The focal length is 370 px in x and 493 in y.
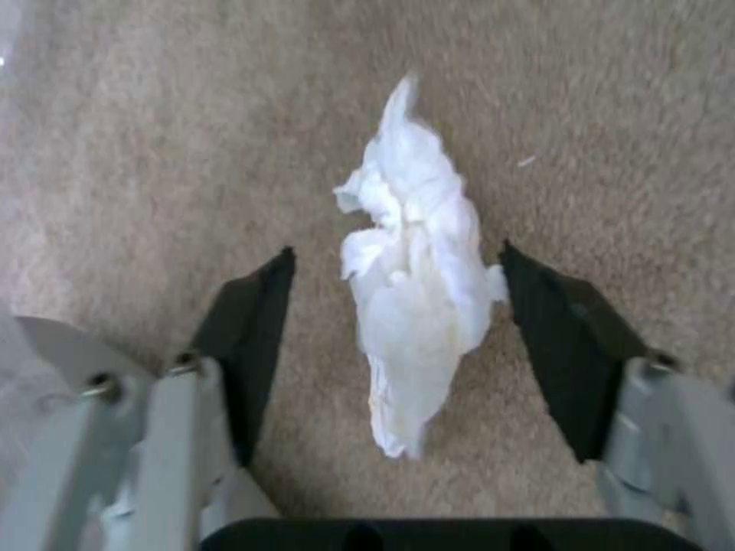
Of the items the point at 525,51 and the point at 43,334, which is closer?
the point at 525,51

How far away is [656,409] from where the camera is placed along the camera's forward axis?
70 mm

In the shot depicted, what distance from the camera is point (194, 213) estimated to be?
233 mm

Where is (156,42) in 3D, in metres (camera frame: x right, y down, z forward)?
(-0.145, -0.118, 0.253)

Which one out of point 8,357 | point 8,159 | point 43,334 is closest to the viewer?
point 8,357

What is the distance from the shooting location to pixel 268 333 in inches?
3.97

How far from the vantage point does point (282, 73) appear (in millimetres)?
201

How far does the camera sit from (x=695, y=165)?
0.12 metres

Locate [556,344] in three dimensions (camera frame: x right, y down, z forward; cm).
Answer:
(4.9, 1.4, 9.8)

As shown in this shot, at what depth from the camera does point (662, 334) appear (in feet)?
0.41

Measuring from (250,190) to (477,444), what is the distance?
15.3cm

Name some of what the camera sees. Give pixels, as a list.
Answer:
- crumpled white tissue (414, 306)

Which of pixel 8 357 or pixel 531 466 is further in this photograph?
pixel 8 357

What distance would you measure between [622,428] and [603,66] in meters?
0.10

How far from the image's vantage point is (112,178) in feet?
0.90

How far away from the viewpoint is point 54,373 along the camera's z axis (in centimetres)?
17.3

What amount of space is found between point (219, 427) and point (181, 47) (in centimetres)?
23.1

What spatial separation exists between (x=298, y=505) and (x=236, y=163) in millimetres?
147
